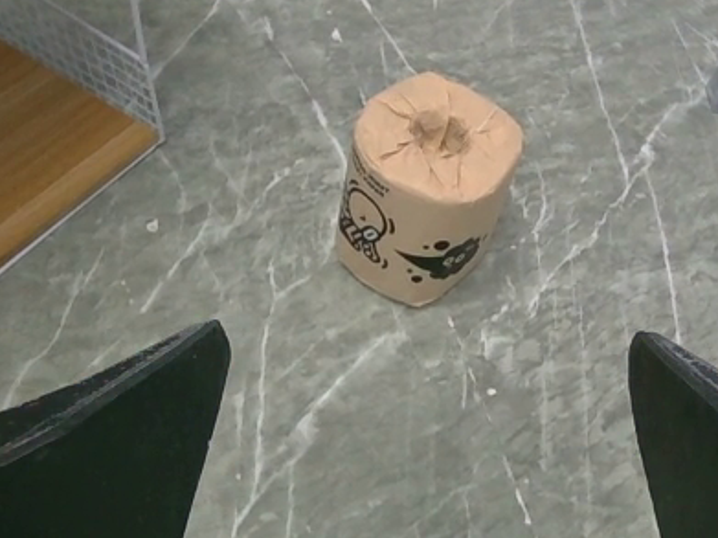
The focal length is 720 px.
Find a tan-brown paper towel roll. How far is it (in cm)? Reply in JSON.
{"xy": [437, 149], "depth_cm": 44.1}
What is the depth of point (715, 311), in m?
0.547
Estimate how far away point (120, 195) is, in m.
0.504
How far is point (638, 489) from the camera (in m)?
0.453
